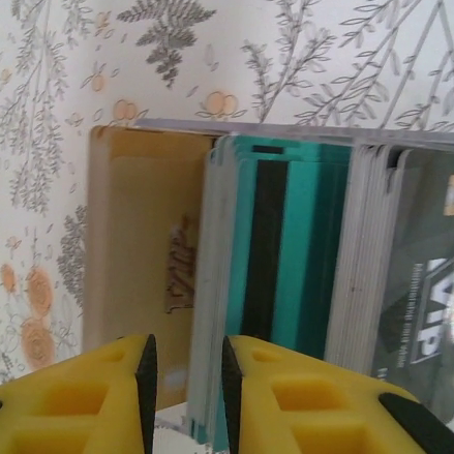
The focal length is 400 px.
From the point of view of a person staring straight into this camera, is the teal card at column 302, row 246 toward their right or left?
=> left
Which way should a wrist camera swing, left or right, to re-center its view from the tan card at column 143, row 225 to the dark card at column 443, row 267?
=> right
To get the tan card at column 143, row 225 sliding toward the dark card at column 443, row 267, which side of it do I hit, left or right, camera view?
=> left
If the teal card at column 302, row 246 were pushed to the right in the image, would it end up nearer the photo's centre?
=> no
